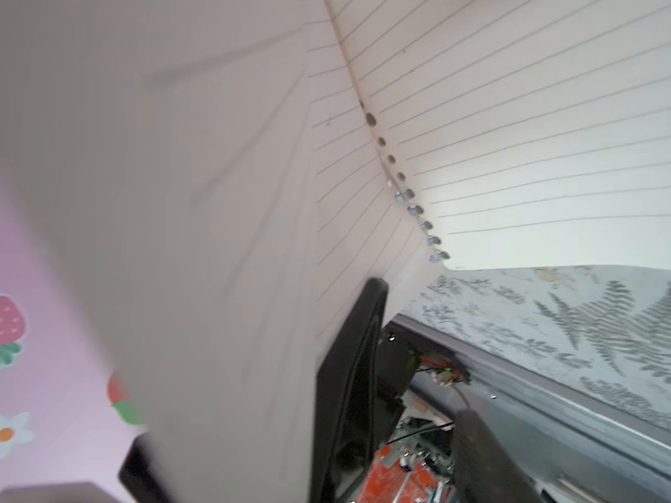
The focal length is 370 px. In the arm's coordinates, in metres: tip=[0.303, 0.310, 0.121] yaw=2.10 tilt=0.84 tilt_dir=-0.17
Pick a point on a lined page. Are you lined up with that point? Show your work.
Lined page: pixel (626, 71)
Going straight down, the gripper lands at: (547, 134)
Offset right in the image ≈ 0.010 m
Offset up in the image ≈ 0.029 m
Image right, in the arm's axes = (cos(yaw), sin(yaw)) = (cos(2.10), sin(2.10)) = (-0.505, 0.863)
Image up, in the arm's axes = (-sin(yaw), cos(yaw)) = (-0.863, -0.505)
Move = offset right · image right + offset up · image up = 0.010 · (-0.505, 0.863) + 0.029 · (-0.863, -0.505) = (-0.030, -0.006) m
Target = tip + move = (0.303, 0.310) + (-0.030, -0.006) = (0.273, 0.304) m
Distance to move = √((-0.030)² + (-0.006)²) = 0.031 m
Lined up (within 0.02 m)? 0.031 ≥ 0.02, so no
